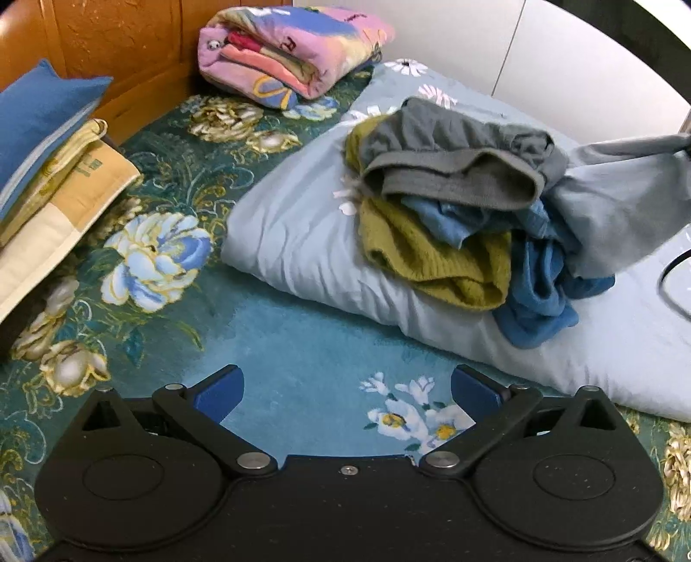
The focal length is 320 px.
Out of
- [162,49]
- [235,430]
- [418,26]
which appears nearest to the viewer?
[235,430]

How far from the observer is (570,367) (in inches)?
13.98

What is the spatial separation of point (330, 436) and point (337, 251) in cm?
21.0

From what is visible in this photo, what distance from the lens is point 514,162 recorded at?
0.963ft

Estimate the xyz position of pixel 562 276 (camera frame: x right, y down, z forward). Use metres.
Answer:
(0.294, -0.015, 0.378)

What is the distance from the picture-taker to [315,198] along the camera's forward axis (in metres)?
0.434

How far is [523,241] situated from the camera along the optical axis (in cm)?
35.4

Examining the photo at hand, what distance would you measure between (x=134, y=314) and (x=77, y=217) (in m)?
0.177

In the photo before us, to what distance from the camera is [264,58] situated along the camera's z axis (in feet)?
2.139

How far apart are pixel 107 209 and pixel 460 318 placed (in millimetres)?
609

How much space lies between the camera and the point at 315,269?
0.370 m

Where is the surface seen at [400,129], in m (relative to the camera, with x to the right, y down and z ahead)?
(0.070, -0.221, 0.408)

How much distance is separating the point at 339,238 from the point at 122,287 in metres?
0.326

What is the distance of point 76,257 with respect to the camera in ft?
1.285

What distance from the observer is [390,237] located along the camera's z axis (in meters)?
0.376

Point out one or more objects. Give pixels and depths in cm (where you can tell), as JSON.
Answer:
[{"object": "wooden headboard", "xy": [121, 48]}, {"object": "grey garment", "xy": [454, 160], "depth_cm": 35.4}, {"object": "floral bedspread", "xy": [285, 346], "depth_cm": 37.7}, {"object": "folded pink blanket", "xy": [290, 48], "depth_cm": 63.2}, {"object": "grey-blue quilt", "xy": [302, 242], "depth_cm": 38.2}]

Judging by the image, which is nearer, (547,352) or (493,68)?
(547,352)

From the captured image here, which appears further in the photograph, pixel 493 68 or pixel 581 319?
pixel 493 68
